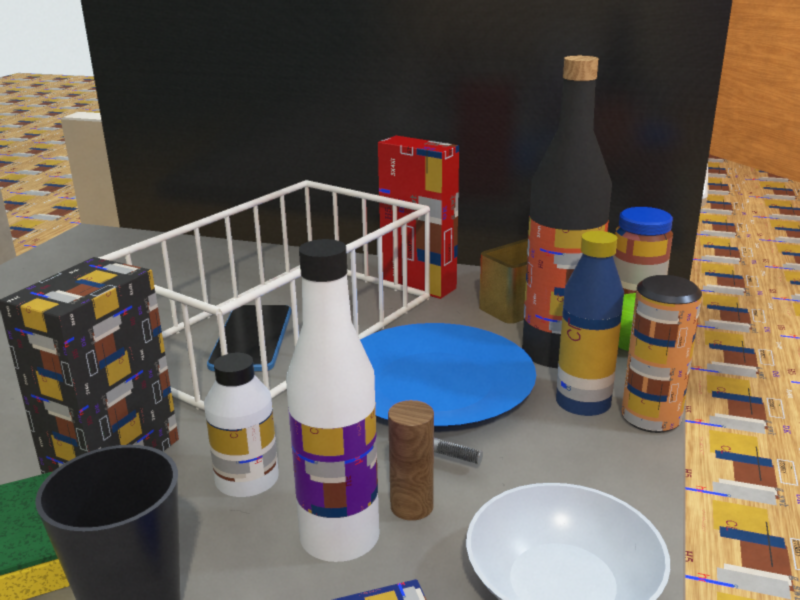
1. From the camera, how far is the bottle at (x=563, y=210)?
75.4 centimeters
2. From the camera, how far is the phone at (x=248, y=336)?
88.0 centimeters
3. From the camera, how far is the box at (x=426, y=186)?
92.8 centimeters
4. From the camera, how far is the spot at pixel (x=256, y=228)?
97.2 centimeters
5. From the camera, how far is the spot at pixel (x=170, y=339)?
89.4 centimeters
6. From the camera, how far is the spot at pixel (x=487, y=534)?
57.4 centimeters
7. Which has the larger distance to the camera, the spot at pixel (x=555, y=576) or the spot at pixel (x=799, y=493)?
The spot at pixel (x=799, y=493)
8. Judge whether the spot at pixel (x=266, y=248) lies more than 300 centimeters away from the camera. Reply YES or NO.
NO
